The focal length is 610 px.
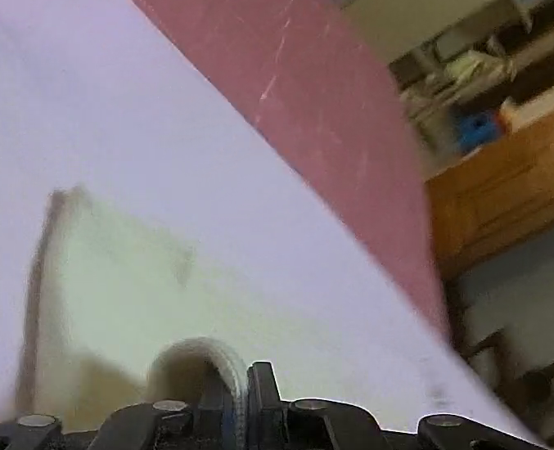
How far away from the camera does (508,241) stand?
9.446ft

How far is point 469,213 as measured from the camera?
129.20 inches

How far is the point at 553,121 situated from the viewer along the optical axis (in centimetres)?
330.4

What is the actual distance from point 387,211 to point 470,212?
2.258 m

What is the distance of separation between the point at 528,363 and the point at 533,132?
1449mm

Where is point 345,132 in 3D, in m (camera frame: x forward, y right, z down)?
(1.204, 0.137, -0.184)

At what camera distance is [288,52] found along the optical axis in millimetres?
1161

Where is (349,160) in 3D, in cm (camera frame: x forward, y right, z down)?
(113.6, 13.5, -12.0)

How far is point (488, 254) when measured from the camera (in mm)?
2931

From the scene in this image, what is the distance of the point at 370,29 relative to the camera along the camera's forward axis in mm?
2421

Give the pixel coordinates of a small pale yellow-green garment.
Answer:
[123, 294]

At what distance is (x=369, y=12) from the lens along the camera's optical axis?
7.757 feet

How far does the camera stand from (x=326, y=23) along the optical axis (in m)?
1.570
